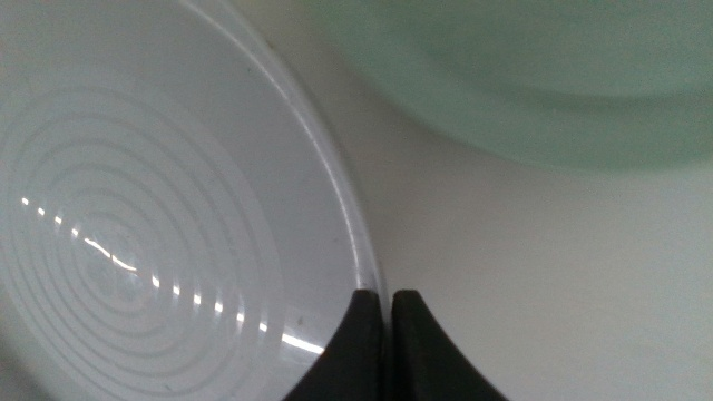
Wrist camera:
[request] Estimate how far from the lens the grey bowl seen at (156, 233) is. I need it in meters. Tell me briefly.
[reply] Approximately 0.141m.
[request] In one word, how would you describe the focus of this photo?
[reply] Blurry
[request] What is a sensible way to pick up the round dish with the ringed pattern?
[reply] Grip it gently by the rim and keep it level.
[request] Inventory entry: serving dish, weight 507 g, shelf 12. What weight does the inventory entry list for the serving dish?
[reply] 507 g
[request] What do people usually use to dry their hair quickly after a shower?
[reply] A hair dryer
[request] What's the camera depth reading for the point at (284, 369) in meters? Tell me briefly.
[reply] It's roughly 0.142m from the lens.
[request] hey which is further back, the point at (44, 103) or the point at (79, 324)
Tell me briefly.
[reply] The point at (79, 324), it's more distant.
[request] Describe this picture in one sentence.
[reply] Dark gripper tips are at the rim of a shiny, pale grey round dish with concentric rings, and a pale green round dish sits nearby on a light surface.
